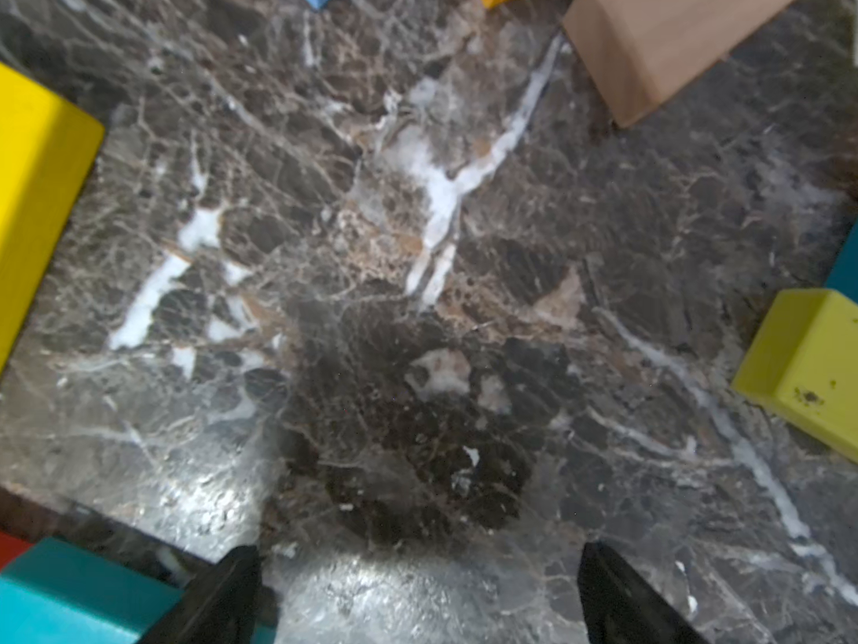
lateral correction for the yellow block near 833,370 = right
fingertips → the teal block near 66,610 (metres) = 0.076
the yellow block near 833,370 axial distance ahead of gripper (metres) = 0.022
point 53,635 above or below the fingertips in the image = below
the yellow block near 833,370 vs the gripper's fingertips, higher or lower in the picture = higher
